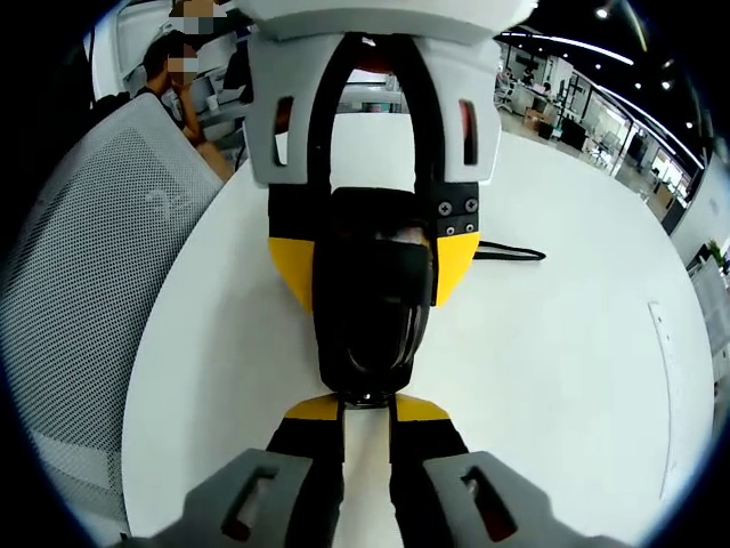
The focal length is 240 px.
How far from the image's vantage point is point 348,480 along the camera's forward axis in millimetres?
95

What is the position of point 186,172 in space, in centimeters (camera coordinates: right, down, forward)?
(-21.4, -13.0, 20.5)

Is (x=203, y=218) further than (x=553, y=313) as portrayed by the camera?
Yes

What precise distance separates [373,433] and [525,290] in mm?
151

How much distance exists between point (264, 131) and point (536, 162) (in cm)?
44.5

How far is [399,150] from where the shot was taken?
289mm

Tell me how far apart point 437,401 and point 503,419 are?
0.05 meters

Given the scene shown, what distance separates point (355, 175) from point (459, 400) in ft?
0.77

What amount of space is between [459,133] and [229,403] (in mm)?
180

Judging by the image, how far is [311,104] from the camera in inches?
2.60

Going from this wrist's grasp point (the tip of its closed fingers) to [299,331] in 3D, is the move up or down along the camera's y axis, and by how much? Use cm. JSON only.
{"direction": "up", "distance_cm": 3.1}

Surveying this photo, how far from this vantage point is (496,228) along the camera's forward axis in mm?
201

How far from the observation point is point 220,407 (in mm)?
114

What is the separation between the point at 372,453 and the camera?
0.343 ft

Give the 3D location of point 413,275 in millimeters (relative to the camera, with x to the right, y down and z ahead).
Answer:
(15, -2, 77)

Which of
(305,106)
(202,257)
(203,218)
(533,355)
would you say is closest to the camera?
(305,106)

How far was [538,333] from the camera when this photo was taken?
0.461 feet

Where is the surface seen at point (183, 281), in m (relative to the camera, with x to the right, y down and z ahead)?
(-0.162, -0.001, 0.168)

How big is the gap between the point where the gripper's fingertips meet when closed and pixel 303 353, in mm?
48

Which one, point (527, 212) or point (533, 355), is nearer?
point (533, 355)

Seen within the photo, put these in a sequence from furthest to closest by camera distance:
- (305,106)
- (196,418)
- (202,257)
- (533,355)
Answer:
1. (202,257)
2. (533,355)
3. (196,418)
4. (305,106)

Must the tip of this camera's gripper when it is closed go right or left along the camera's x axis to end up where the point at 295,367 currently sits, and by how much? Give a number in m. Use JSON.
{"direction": "left", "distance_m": 0.046}

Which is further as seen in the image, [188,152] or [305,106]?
[188,152]

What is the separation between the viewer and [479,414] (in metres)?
0.11

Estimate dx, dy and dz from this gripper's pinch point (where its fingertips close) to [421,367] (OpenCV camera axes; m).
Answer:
(0.028, -0.012, 0.007)

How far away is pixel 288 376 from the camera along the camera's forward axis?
12.9cm

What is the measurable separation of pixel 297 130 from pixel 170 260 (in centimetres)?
21.9
